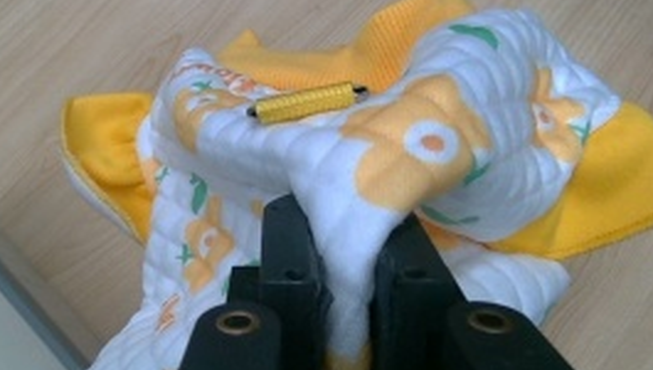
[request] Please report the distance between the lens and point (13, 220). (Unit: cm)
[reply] 31.8
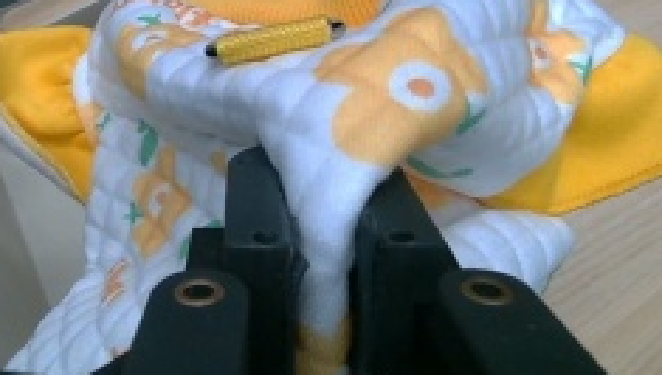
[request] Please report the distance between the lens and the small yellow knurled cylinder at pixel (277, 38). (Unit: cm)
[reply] 10.6
